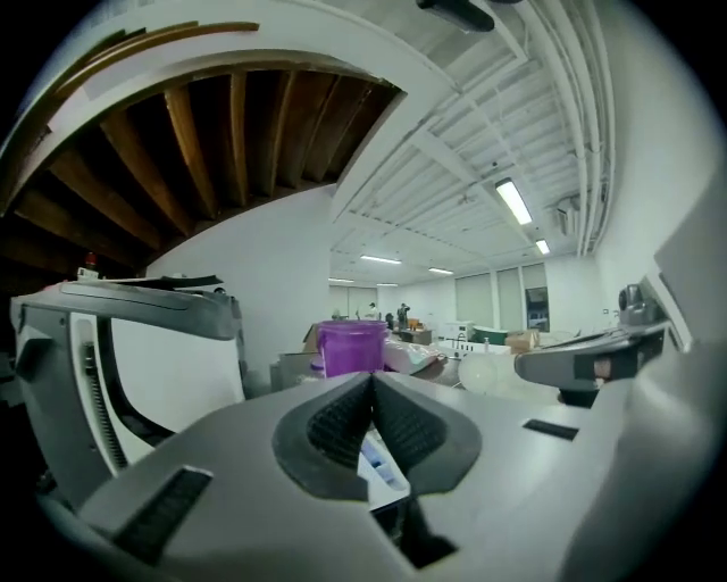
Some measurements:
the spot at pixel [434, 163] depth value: 1569 mm.
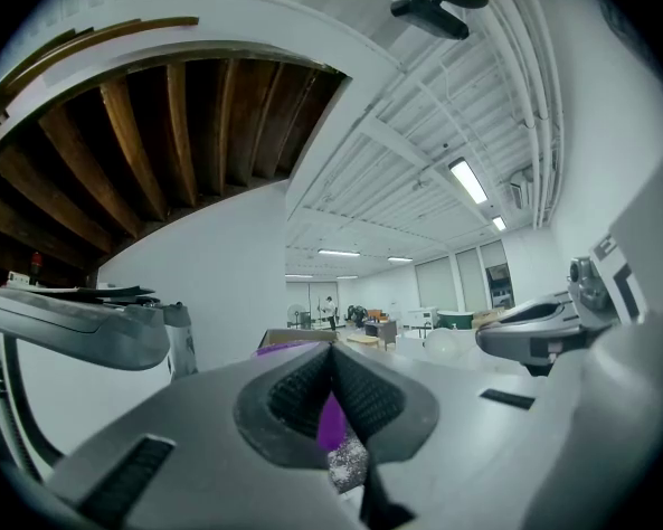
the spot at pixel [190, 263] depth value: 1137 mm.
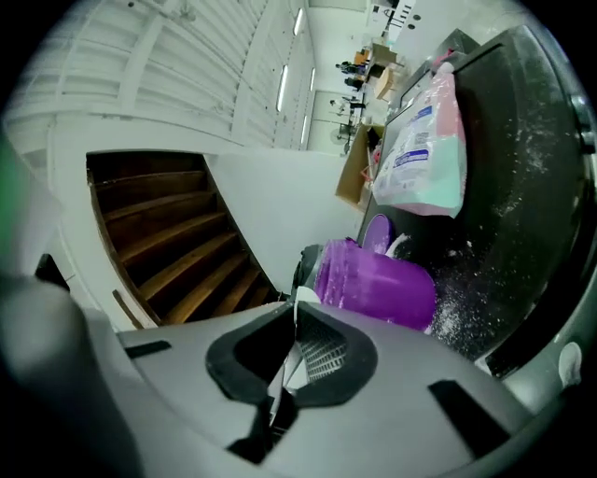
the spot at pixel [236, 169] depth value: 1452 mm.
